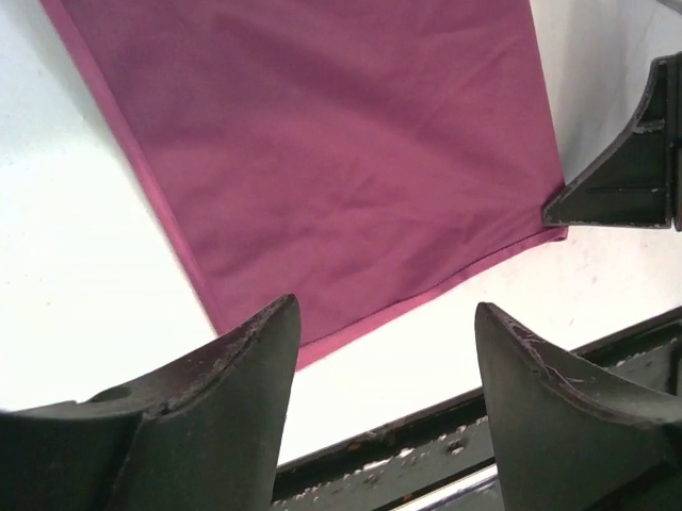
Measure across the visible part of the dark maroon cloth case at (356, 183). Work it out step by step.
True size: about 26.9 cm
Edge pixels: (141, 183), (561, 183)
Size in the image = 561 - 141 = 420 px
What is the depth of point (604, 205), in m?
0.30
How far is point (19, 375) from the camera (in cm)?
23.3
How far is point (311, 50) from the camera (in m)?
0.25
